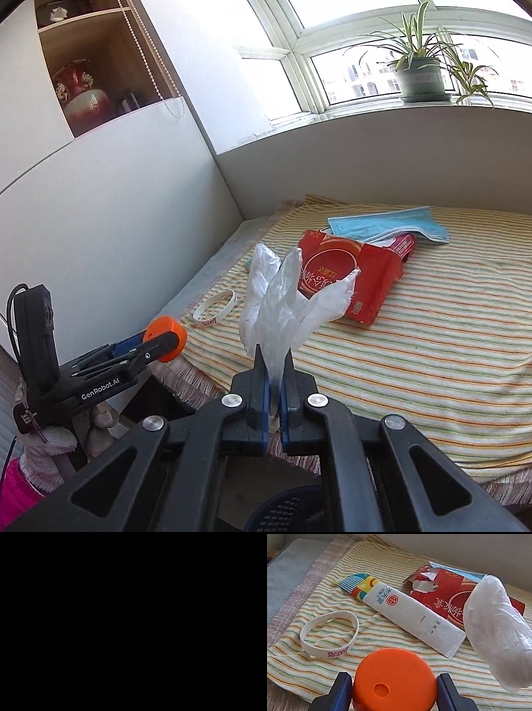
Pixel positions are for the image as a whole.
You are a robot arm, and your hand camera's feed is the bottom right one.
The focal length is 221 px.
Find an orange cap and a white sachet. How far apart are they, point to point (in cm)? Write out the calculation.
Orange cap: at (394, 690), depth ≈ 10.4 cm
White sachet: at (409, 612), depth ≈ 26.5 cm
Gap in the image plane ≈ 5.1 cm
Depth gap = 26.5 - 10.4 = 16.1 cm
Distance = √(gap in the image plane² + depth gap²) = √(5.1² + 16.1²) = 16.9 cm
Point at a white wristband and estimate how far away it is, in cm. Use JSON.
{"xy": [331, 635], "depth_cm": 23.3}
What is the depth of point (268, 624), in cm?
23.6
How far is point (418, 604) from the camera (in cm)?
26.6
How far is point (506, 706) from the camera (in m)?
0.197
